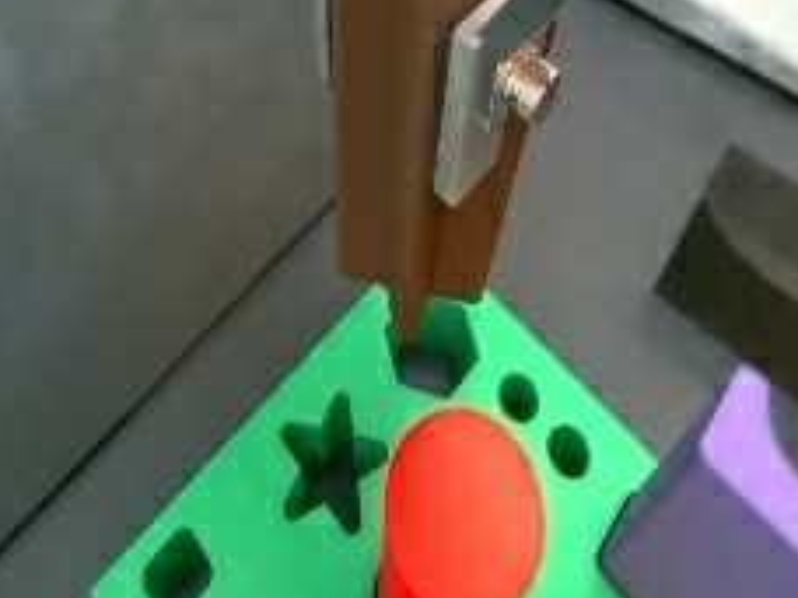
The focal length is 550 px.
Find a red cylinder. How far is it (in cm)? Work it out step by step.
Position in the image: (463, 501)
Endpoints: (386, 536), (544, 536)
Apparent span = 544 − 386 = 158 px
True span ≈ 4.7 cm
Distance = focal length × true span / apparent span = 550 × 4.7 / 158 = 16.4 cm
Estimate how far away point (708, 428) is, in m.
0.182
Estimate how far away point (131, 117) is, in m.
0.342
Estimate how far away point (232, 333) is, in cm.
37.1
